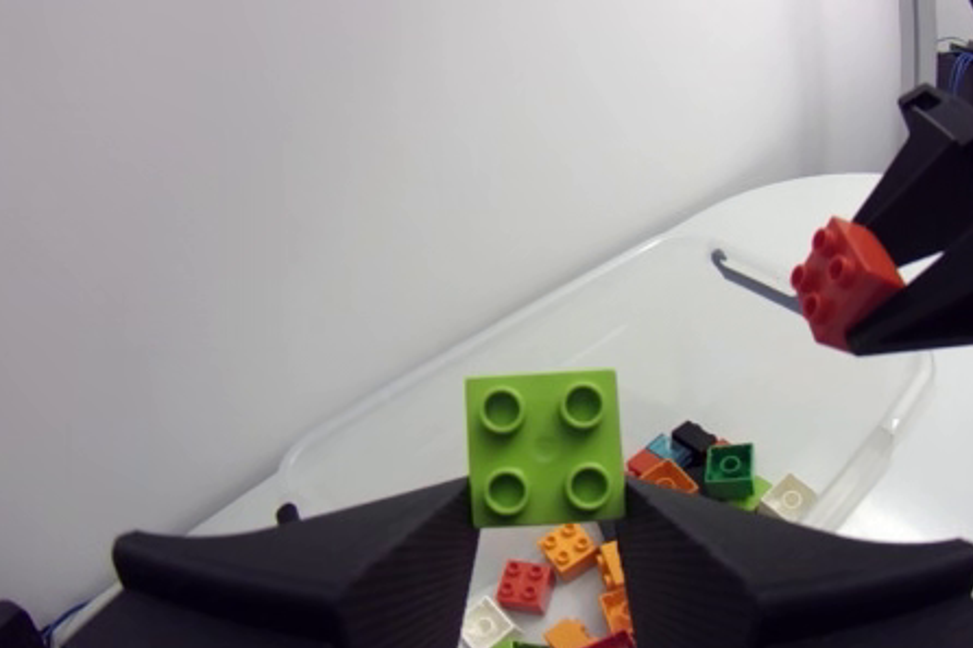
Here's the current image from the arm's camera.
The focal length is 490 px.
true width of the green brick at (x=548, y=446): 3.0 centimetres
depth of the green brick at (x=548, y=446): 9.5 centimetres
